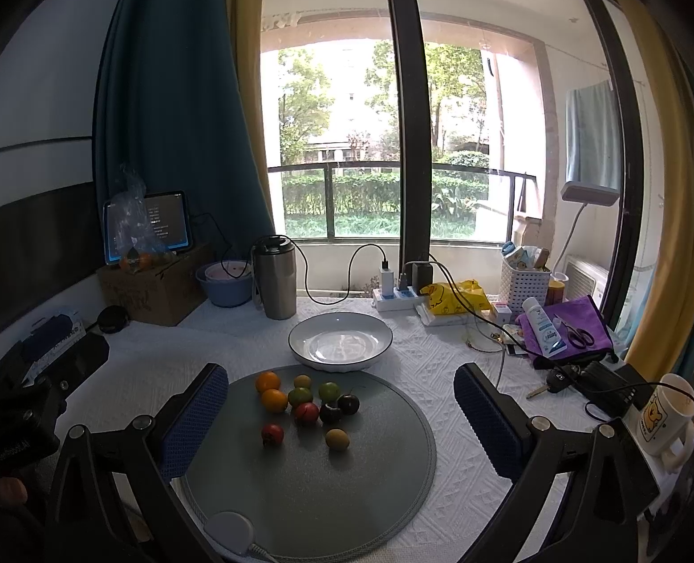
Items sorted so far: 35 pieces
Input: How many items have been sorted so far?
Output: 35 pieces
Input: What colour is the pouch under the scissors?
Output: The pouch is purple.
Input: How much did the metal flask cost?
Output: The photo can't tell me what the flask cost.
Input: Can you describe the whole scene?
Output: A table with a white cloth stands in front of a large window that looks out on greenery. A group of small fruits or vegetables sits on a round mat near a plate, with a flask, cables and other household items further back. Two dark gripper arms reach in from the bottom of the view.
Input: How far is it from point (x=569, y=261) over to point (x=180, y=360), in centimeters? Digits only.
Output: 251.8
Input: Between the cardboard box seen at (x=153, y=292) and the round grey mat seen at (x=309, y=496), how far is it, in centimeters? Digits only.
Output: 51.0
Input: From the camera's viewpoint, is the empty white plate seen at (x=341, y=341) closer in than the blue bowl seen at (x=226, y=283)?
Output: Yes.
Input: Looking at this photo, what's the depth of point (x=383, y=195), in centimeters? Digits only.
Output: 203.6
